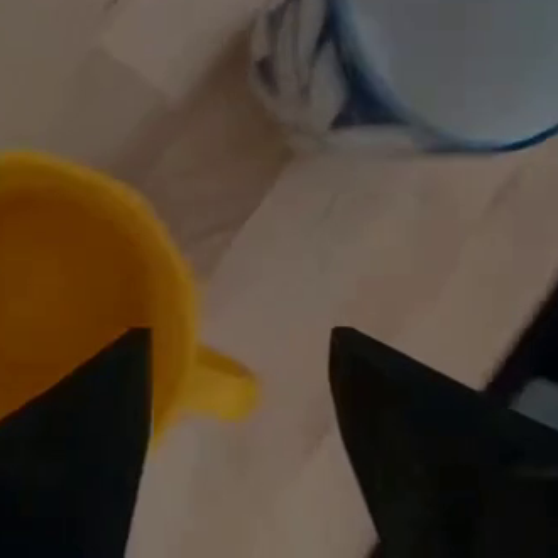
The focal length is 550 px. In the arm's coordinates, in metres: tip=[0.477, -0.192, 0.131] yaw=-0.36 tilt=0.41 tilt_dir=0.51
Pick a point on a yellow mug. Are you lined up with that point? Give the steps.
Yellow mug: pixel (0, 295)
Where the gripper would land: (205, 329)
Offset right in the image ≈ -0.055 m
Offset up in the image ≈ 0.002 m
Image right, in the arm's axes = (cos(yaw), sin(yaw)) = (cos(-0.36), sin(-0.36)) = (0.936, -0.352)
Image up, in the arm's axes = (-sin(yaw), cos(yaw)) = (0.352, 0.936)
Move = offset right × image right + offset up × image up = -0.055 × (0.936, -0.352) + 0.002 × (0.352, 0.936) = (-0.051, 0.021) m
Goal = tip + move = (0.477, -0.192) + (-0.051, 0.021) = (0.426, -0.171) m
Distance to move = √((-0.051)² + 0.021²) = 0.055 m
Lined up (within 0.02 m)? 0.055 ≥ 0.02, so no
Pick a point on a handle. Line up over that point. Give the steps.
Handle: pixel (220, 384)
Where the gripper would land: (205, 329)
Offset right in the image ≈ 0.009 m
Offset up in the image ≈ -0.018 m
Image right, in the arm's axes = (cos(yaw), sin(yaw)) = (cos(-0.36), sin(-0.36)) = (0.936, -0.352)
Image up, in the arm's axes = (-sin(yaw), cos(yaw)) = (0.352, 0.936)
Move = offset right × image right + offset up × image up = 0.009 × (0.936, -0.352) + (-0.018) × (0.352, 0.936) = (0.002, -0.020) m
Goal = tip + move = (0.477, -0.192) + (0.002, -0.020) = (0.479, -0.212) m
Distance to move = √(0.002² + (-0.020)²) = 0.02010 m
Lined up to begin with (within 0.02 m)? 0.02010 ≥ 0.02, so no
